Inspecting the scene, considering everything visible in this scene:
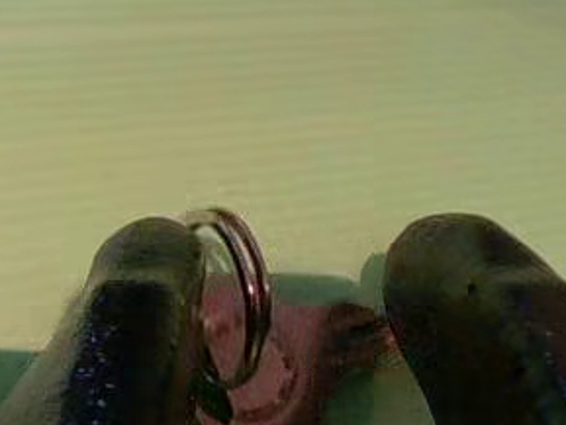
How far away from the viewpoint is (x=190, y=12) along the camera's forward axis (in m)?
0.134

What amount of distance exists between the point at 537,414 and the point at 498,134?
0.261 ft

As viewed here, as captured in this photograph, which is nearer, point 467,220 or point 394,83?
point 467,220

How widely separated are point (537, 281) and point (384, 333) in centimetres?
3.5

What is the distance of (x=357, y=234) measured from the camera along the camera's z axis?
116mm

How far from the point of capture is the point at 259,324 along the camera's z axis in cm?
10.7

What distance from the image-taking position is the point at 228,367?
4.11 inches

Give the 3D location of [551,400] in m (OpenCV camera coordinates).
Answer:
(0.021, 0.015, 0.064)

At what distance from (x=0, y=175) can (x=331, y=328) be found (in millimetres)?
51

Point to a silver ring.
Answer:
(232, 290)

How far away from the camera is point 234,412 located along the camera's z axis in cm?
10.0

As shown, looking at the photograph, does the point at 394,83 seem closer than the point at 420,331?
No

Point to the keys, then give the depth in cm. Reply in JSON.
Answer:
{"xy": [269, 378], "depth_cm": 10.3}

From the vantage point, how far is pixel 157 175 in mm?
114

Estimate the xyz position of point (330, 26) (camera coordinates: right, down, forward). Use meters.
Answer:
(0.008, -0.033, 0.141)

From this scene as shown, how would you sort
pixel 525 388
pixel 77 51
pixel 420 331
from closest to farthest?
pixel 525 388 → pixel 420 331 → pixel 77 51

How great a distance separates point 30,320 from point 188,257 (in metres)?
0.023

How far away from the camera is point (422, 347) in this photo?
0.321 ft

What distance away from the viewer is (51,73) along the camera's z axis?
12.0cm
